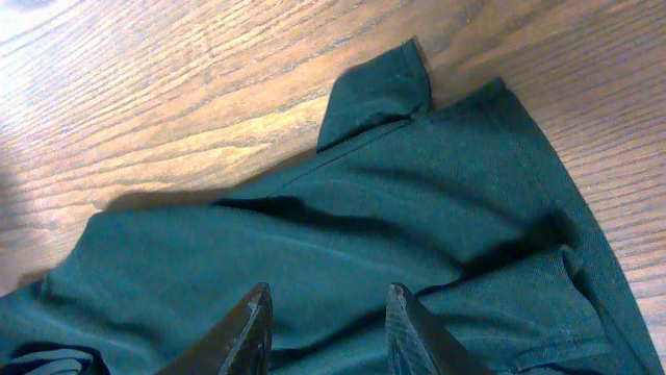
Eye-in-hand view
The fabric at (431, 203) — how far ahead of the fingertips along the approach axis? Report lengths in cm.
11.6 cm
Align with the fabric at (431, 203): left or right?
right
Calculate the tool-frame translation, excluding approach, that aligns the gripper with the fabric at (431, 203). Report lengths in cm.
right: 6.3 cm, then down: 2.6 cm
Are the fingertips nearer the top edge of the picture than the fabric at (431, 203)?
no
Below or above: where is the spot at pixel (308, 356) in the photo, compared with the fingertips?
below
